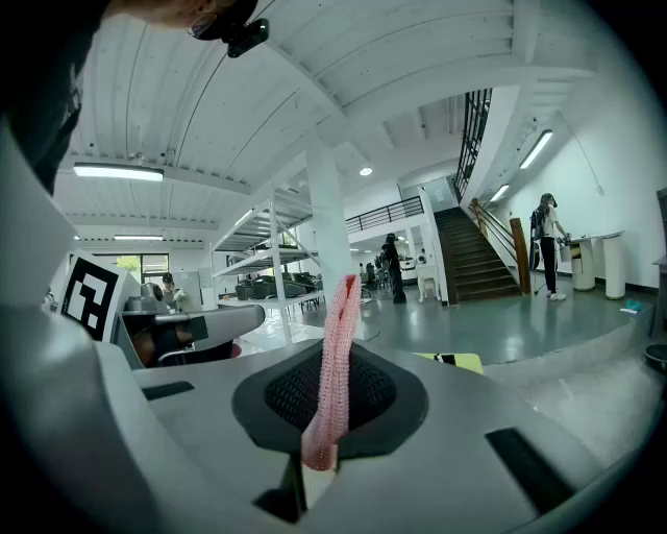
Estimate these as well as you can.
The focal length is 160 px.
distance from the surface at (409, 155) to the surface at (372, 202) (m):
2.29
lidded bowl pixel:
Not in frame
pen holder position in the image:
No pen holder visible
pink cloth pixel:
(338, 343)
